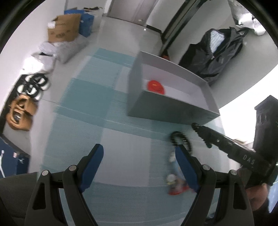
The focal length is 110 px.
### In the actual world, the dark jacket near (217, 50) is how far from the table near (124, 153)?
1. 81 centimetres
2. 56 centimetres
2

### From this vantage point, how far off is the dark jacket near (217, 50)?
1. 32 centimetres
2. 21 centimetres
1

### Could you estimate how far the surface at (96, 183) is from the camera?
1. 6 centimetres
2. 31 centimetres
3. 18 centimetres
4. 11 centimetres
4

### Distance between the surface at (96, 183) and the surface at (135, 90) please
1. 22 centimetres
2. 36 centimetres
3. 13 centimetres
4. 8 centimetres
3

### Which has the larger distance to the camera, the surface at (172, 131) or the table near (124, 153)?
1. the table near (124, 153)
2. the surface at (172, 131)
2

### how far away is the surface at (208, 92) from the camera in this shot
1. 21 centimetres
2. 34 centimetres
1

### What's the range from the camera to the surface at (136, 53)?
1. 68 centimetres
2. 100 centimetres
2

